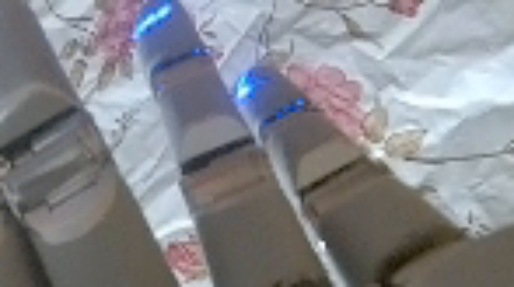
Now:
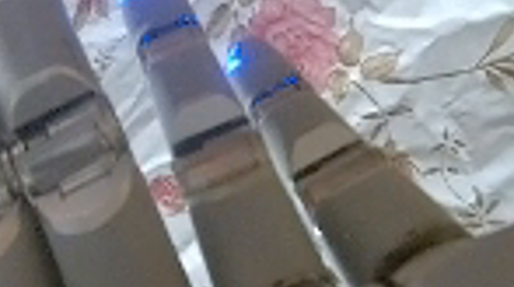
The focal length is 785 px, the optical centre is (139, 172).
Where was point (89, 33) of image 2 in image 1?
[115, 94]
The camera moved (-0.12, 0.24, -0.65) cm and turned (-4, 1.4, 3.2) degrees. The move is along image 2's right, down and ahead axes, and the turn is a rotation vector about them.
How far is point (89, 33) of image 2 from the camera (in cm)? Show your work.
Match in image 1: (115, 94)
Lens distortion: small, but non-square pixels can throw off triangulation
Depth by eye: about 65.7 cm
